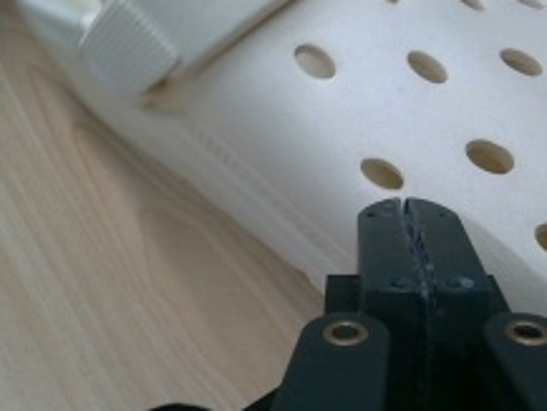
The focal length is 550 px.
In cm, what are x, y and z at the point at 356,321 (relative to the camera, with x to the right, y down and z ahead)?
(1.1, 1.6, 7.3)

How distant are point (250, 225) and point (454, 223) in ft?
0.302

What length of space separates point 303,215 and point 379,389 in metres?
0.073

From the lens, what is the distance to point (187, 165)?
0.593ft

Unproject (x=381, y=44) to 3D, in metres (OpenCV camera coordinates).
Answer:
(0.028, -0.042, 0.141)

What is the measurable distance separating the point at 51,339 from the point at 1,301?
2.7cm

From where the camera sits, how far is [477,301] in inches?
2.88

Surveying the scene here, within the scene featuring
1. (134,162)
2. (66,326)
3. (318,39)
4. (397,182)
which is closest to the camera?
(397,182)

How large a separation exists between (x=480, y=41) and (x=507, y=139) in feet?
0.140

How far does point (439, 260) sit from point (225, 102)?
0.084 metres

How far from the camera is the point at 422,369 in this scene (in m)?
0.076

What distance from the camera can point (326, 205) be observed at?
12.1 cm

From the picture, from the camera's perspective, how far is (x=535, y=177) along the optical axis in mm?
104

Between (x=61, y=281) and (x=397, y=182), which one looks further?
(x=61, y=281)

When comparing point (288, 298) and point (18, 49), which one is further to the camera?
point (18, 49)

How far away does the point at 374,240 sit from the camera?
9.0 cm

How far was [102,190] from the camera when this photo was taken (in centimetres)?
21.7

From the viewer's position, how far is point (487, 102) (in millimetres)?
123

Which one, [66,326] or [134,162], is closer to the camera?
[66,326]

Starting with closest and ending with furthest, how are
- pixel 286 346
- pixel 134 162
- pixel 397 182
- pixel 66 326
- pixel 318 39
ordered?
pixel 397 182, pixel 318 39, pixel 286 346, pixel 66 326, pixel 134 162

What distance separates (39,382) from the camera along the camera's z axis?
0.182 m

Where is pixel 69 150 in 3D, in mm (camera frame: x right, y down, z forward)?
(-79, -22, 233)

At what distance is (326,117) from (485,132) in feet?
0.117
